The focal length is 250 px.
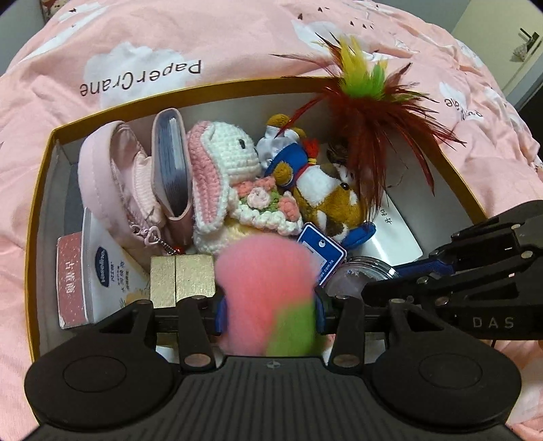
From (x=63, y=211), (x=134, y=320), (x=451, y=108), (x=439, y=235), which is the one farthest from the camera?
(x=451, y=108)

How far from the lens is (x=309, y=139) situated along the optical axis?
20.0 cm

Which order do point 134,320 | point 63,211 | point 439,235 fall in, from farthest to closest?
point 439,235, point 63,211, point 134,320

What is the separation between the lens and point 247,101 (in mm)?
167

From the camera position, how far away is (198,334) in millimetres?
69

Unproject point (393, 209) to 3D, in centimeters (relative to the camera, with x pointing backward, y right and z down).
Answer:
(-23.3, 11.4, -1.4)

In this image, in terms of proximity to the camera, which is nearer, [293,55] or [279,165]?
[279,165]

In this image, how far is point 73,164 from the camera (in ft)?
0.48

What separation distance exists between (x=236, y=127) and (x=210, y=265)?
0.304ft

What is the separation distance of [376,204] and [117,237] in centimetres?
18.1

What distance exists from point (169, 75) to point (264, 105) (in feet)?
0.44

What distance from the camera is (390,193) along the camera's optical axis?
0.23 m

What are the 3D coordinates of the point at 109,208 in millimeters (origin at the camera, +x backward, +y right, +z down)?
(-112, -86, -8)

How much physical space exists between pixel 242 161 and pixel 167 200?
0.05 metres

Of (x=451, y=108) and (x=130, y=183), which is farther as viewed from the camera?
(x=451, y=108)

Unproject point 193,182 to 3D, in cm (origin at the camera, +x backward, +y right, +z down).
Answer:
(-15.0, -5.0, -2.5)

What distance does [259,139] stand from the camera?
0.621 feet

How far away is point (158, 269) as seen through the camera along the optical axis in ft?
0.48

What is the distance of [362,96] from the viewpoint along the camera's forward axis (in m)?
0.18

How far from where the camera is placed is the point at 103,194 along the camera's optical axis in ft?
0.36

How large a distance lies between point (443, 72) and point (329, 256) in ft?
1.65

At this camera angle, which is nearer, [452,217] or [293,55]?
[452,217]

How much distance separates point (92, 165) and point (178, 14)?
240 millimetres
